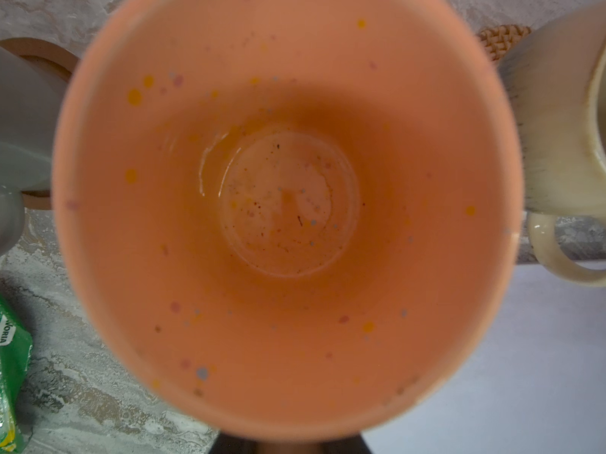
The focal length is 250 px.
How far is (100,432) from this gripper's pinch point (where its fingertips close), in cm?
24.1

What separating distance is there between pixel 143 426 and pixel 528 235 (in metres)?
0.331

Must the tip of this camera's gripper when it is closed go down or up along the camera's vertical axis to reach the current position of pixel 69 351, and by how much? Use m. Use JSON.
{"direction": "down", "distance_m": 0.048}

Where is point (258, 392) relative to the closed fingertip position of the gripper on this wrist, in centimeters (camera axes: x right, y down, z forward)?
(-0.5, -1.4, -3.8)

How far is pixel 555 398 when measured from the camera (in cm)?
24.0

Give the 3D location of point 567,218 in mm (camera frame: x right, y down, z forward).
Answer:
(215, -6, 220)

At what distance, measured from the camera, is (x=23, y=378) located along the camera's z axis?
19.0 centimetres

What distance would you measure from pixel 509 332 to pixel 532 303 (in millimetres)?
29

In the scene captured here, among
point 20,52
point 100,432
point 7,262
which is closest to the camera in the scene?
point 20,52

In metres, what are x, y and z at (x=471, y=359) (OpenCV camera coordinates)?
(0.144, 0.107, 0.228)

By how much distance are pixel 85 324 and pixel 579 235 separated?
1.355 feet

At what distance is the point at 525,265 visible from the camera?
0.219 meters

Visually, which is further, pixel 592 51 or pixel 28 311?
pixel 28 311

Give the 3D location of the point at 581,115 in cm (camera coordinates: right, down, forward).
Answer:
(11.3, -4.3, 10.9)

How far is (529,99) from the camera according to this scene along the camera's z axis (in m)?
0.125

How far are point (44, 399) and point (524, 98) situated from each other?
389 millimetres

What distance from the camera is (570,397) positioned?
0.240 m

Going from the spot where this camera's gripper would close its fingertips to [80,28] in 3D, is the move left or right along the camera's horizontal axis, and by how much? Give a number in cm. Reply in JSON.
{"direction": "left", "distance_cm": 15.5}

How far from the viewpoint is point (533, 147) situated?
12.7 centimetres

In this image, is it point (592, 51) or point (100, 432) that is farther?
point (100, 432)

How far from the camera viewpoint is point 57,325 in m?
0.200

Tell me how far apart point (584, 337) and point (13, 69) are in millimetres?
442

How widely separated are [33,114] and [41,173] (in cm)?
3.4

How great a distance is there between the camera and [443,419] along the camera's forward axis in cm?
23.4

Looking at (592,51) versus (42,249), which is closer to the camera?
(592,51)

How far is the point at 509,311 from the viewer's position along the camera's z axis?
224mm

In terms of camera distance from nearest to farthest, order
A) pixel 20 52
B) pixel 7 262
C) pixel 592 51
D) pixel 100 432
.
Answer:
pixel 592 51 → pixel 20 52 → pixel 7 262 → pixel 100 432
